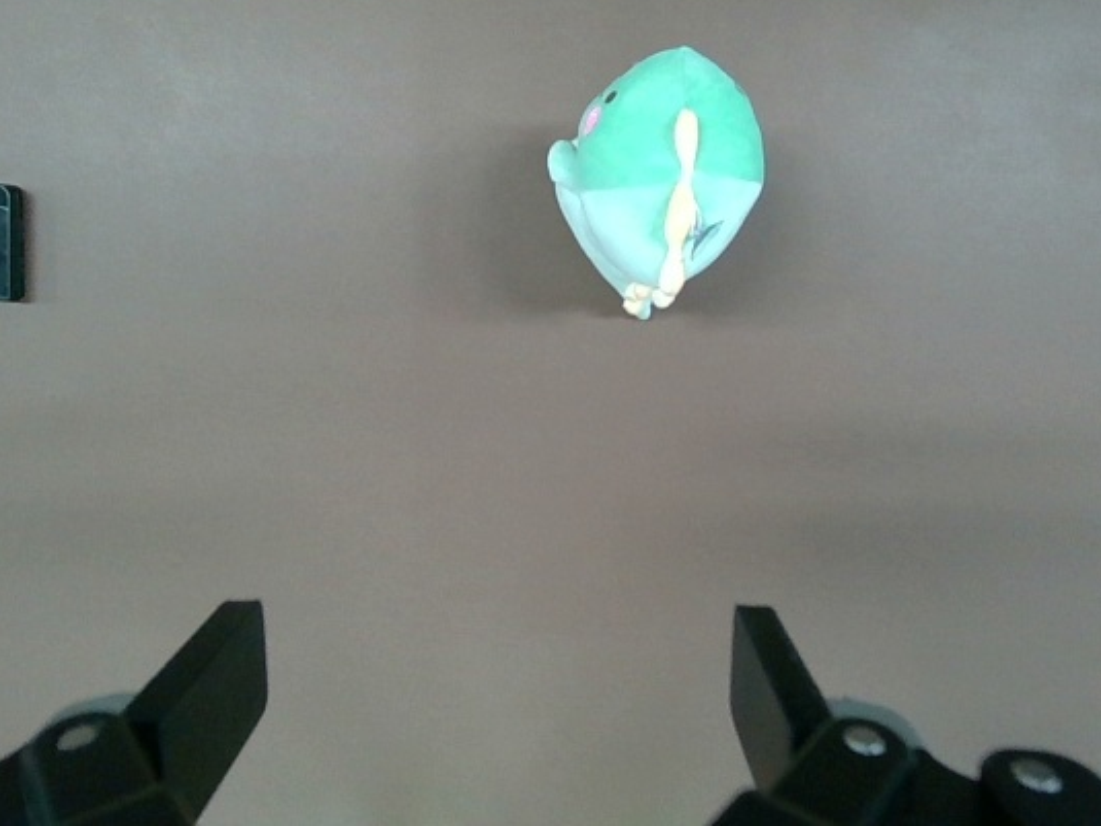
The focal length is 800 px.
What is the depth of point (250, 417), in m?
0.605
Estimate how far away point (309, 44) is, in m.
0.569
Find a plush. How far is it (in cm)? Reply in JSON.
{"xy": [657, 178], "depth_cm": 40.6}
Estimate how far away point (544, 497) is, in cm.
61.5
